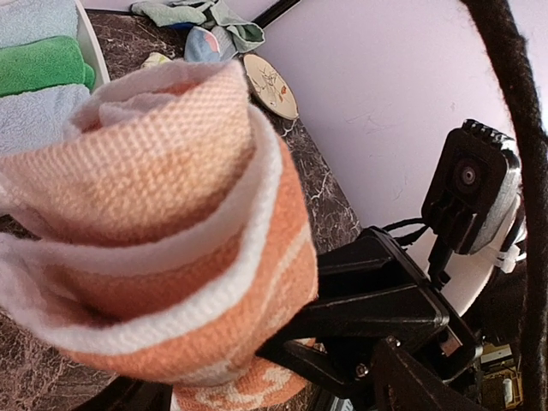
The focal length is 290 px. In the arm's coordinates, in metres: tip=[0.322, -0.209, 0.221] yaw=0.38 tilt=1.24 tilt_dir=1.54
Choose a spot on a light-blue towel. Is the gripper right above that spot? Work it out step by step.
Light-blue towel: at (52, 13)
Where the gripper would land: (253, 364)
Error right in the picture: about -0.193 m
Error up in the picture: about 0.261 m
Picture right, in the arm's axes = (cos(yaw), sin(yaw)) = (cos(0.38), sin(0.38)) = (0.929, 0.371)
Picture up, in the arm's axes = (-sin(yaw), cos(yaw)) = (-0.371, 0.929)
Move = error right * picture right + error up * picture up = -0.193 * (0.929, 0.371) + 0.261 * (-0.371, 0.929) = (-0.276, 0.171) m
New position = tip + move = (0.322, -0.209) + (-0.276, 0.171) = (0.046, -0.038) m
Distance to move = sqrt((-0.276)^2 + 0.171^2) = 0.325 m
Lined up (within 0.02 m)? 0.325 >= 0.02, so no
